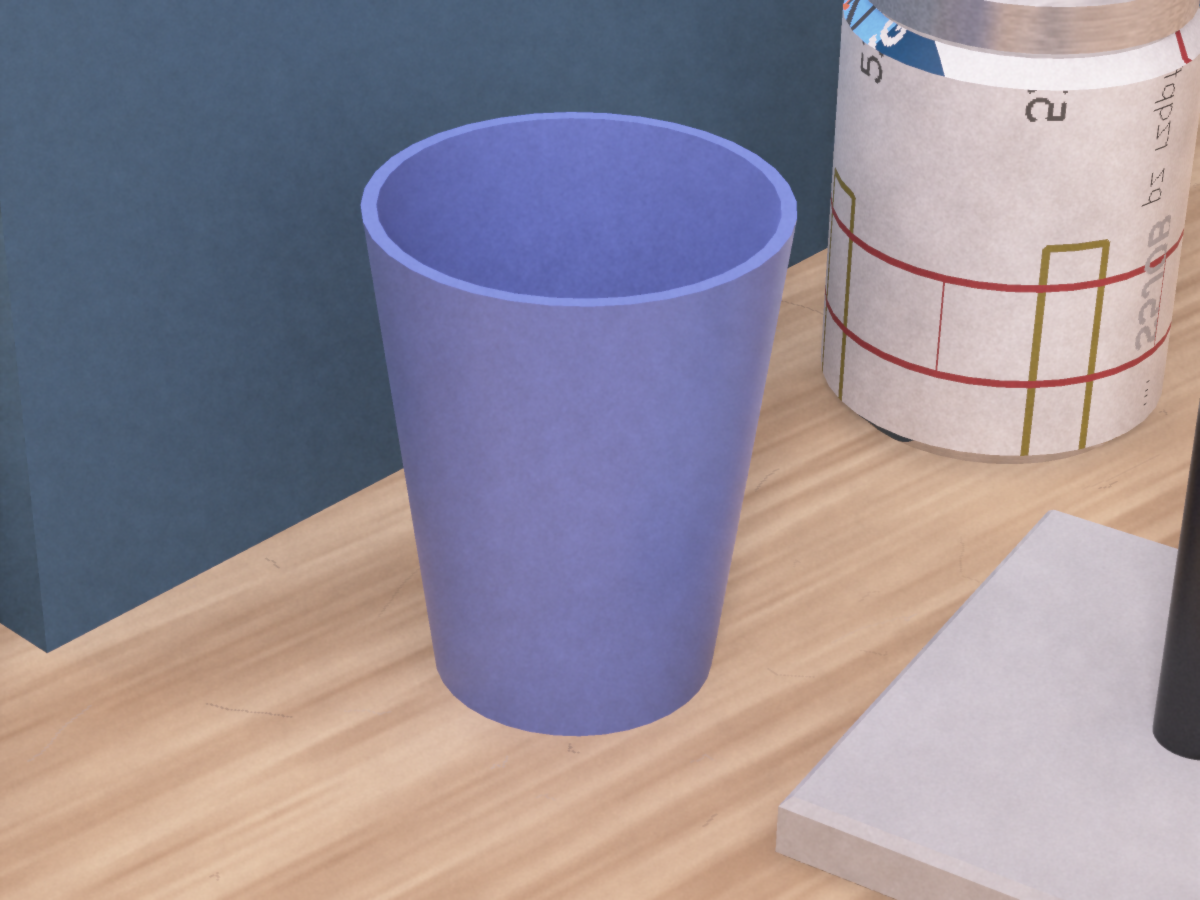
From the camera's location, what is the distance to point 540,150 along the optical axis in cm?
58.8

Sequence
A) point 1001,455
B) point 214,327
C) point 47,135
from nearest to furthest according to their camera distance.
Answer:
point 47,135
point 214,327
point 1001,455

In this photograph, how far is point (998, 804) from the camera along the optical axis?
541mm

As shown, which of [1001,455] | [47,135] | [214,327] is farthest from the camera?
[1001,455]

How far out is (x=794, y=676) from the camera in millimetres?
602

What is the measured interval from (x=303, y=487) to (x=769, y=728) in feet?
0.421

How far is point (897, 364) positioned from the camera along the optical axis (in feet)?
2.189

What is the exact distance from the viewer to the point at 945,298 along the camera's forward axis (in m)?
0.651

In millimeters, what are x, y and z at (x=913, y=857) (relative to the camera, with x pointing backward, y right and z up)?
(-530, 58, -76)

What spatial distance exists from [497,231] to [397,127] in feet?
0.159

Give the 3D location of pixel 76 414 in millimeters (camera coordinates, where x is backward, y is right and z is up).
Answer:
(-585, -107, 7)

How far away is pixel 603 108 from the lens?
677 millimetres

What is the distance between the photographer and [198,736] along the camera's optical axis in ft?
1.904

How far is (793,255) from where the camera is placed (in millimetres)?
760

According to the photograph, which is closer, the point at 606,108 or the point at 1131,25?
the point at 1131,25

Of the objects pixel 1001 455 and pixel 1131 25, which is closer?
pixel 1131 25

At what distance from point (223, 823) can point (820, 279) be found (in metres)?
0.266

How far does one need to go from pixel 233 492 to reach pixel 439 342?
0.371 ft

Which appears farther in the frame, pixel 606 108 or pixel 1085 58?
pixel 606 108

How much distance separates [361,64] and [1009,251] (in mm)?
151

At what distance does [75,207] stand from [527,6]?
129 mm

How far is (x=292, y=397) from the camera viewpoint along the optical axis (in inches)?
24.91

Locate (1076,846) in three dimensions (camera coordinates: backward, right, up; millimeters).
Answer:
(-531, 89, -74)
